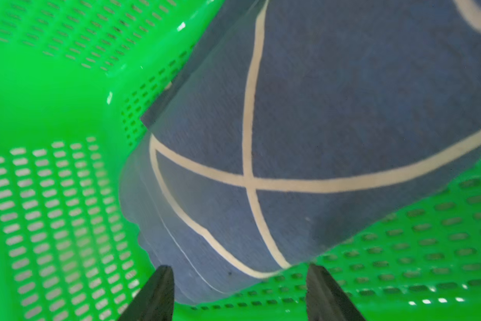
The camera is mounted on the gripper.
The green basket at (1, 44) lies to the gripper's left.
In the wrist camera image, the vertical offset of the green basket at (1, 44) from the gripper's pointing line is 6 cm up.
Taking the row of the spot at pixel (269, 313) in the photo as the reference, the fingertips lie above it.
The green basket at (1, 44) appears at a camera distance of 16 cm.
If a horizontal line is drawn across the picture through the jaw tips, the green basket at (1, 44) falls above it.
